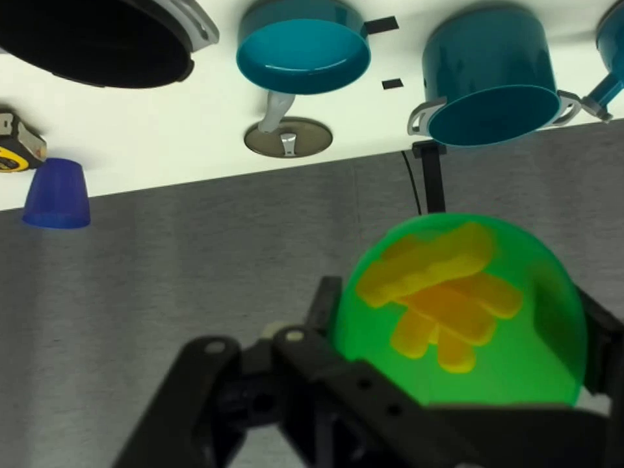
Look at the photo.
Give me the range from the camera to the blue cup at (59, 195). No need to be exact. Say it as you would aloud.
Sixty-one centimetres.
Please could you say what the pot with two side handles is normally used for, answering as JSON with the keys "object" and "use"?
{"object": "pot", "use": "cooking food"}
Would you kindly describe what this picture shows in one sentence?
A gripper is by a green, bowl-like object with yellow-orange pieces in it, in front of a pale surface holding teal pots, a dark pan, a lid and a small blue cup, with a grey area beside it.
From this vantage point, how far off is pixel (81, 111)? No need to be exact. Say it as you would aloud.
Fifty-two centimetres.
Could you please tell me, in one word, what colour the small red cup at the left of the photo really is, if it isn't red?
Blue
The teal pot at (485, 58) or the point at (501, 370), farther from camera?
The teal pot.
